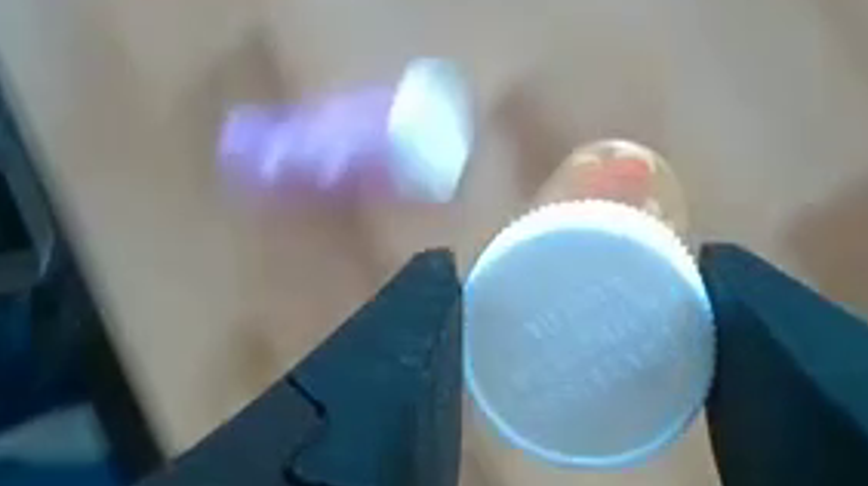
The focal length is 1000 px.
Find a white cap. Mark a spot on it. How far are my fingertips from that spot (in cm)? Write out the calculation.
Where the fingertips would meet: pixel (590, 288), depth: about 10.9 cm
White cap: pixel (586, 336), depth: about 10.0 cm
Forward = object depth - fingertip depth = 10.0 - 10.9 = -0.9 cm
Right of the fingertips: about -0.1 cm
Down from the fingertips: about 0.3 cm
Distance = sqrt(forward^2 + right^2 + down^2) = sqrt((-0.9)^2 + (-0.1)^2 + 0.3^2) = 1.0 cm
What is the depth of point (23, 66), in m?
0.313
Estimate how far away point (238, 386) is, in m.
0.279
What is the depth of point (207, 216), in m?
0.284
